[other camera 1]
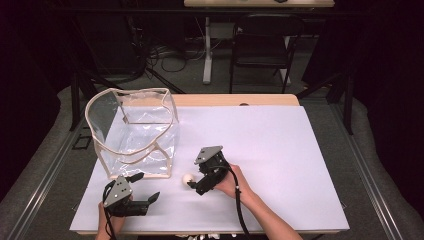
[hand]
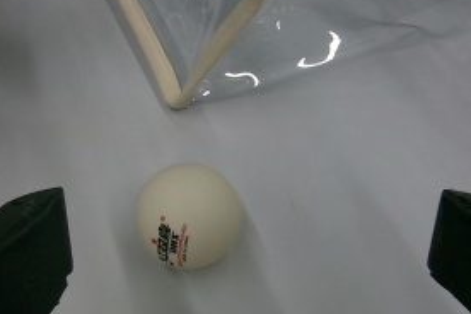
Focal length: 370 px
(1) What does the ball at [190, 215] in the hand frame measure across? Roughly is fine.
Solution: 4 cm.
